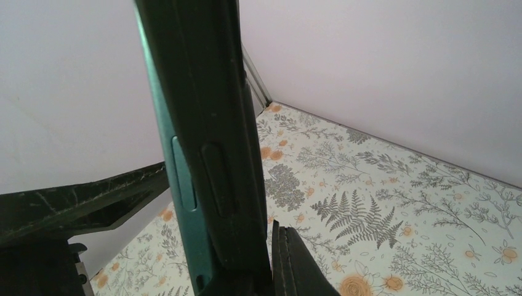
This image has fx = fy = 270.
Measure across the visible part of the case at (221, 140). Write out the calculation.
Physical size ~ 1.9 cm
Endpoints: (163, 150), (257, 135)
Apparent size = sqrt((257 - 163)**2 + (150 - 135)**2) = 95 px
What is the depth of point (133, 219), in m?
0.697
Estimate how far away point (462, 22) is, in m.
0.276
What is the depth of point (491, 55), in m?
0.280
